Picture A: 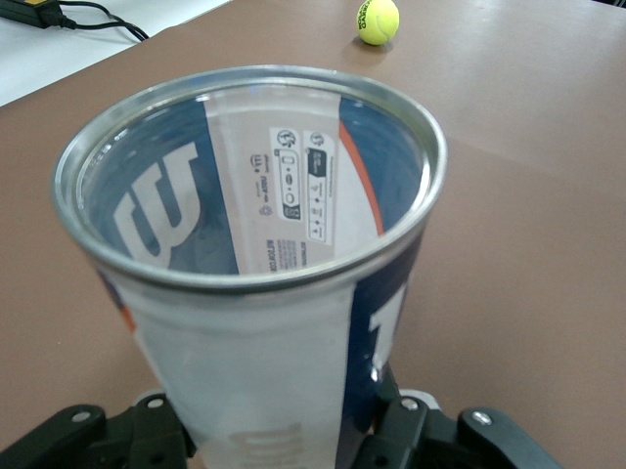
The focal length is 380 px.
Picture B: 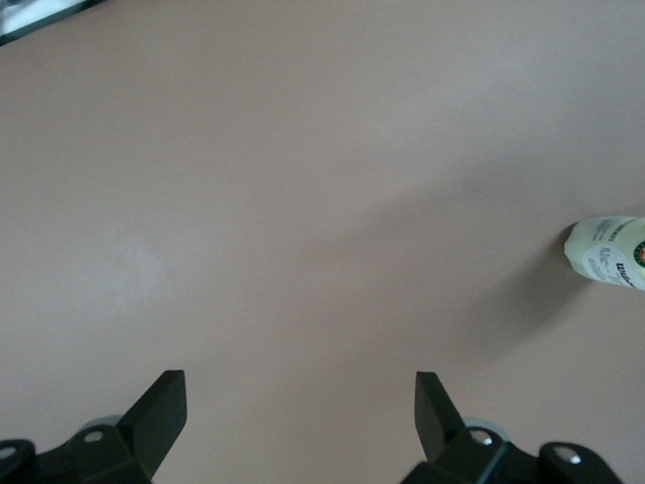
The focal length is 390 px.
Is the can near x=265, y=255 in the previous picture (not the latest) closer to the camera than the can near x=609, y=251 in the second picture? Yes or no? Yes
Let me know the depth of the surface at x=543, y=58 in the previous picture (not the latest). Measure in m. About 0.656 m
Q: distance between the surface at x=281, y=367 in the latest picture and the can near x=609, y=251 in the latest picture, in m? About 0.366 m
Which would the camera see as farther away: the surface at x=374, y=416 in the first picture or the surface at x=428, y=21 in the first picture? The surface at x=428, y=21 in the first picture
